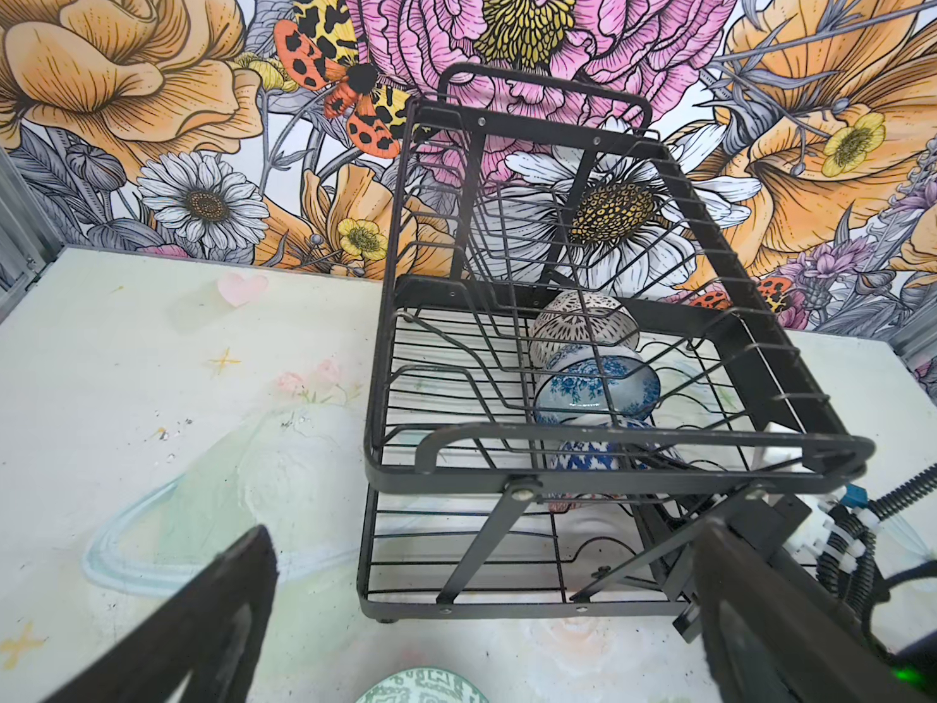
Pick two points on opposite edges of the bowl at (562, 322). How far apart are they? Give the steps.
Real span ≈ 9.7 cm
Opposite edges: (530, 335), (628, 313)
Apparent span = √((628 − 530)² + (335 − 313)²) = 100 px
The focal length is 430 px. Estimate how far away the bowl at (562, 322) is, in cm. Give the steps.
Depth = focal length × real span ÷ apparent span = 430 × 9.7 ÷ 100 = 41.7 cm
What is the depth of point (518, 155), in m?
0.442
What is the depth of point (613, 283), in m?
0.579
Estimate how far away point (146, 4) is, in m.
0.340
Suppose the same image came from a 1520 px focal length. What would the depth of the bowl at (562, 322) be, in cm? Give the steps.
Depth = focal length × real span ÷ apparent span = 1520 × 9.7 ÷ 100 = 147.4 cm
